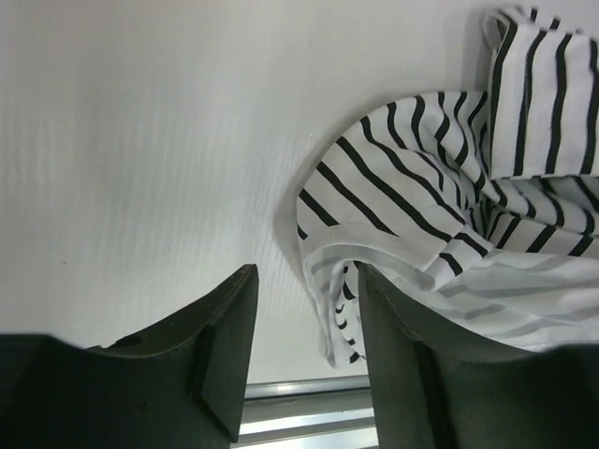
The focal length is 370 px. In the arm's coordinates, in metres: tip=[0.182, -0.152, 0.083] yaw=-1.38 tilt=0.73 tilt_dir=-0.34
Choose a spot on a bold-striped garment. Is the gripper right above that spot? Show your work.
Bold-striped garment: at (459, 192)
Where the gripper would land: (254, 227)
Error right in the picture ≈ 0.121 m
Error up in the picture ≈ 0.018 m
Picture right, in the arm's axes = (cos(yaw), sin(yaw)) = (cos(-1.38), sin(-1.38)) = (0.190, -0.982)
Picture up, in the arm's axes = (-sin(yaw), cos(yaw)) = (0.982, 0.190)
Move = error right · picture right + error up · picture up = 0.121 · (0.190, -0.982) + 0.018 · (0.982, 0.190) = (0.041, -0.115) m
Target = tip + move = (0.182, -0.152) + (0.041, -0.115) = (0.223, -0.267) m
Distance to move = √(0.041² + (-0.115)²) = 0.122 m
Lined up (within 0.02 m)? 0.122 ≥ 0.02, so no
